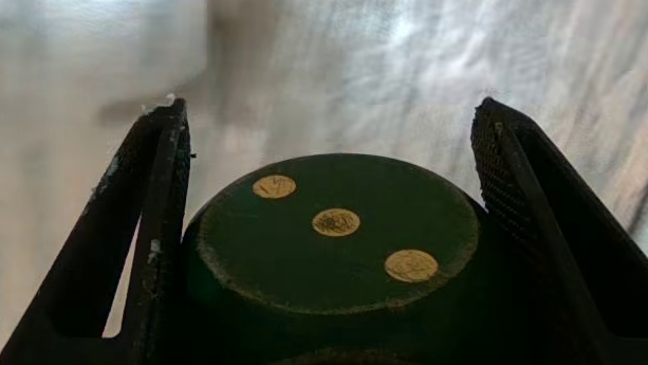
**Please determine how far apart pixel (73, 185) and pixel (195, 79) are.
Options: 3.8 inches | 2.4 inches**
2.4 inches

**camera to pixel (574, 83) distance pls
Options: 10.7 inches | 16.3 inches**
10.7 inches

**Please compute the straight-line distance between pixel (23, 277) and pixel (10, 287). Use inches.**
0.3 inches

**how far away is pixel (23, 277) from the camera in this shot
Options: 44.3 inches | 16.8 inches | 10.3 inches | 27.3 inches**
10.3 inches

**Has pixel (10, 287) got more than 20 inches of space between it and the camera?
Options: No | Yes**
No

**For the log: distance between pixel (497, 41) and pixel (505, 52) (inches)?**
0.2 inches

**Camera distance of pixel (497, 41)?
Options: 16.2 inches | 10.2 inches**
10.2 inches

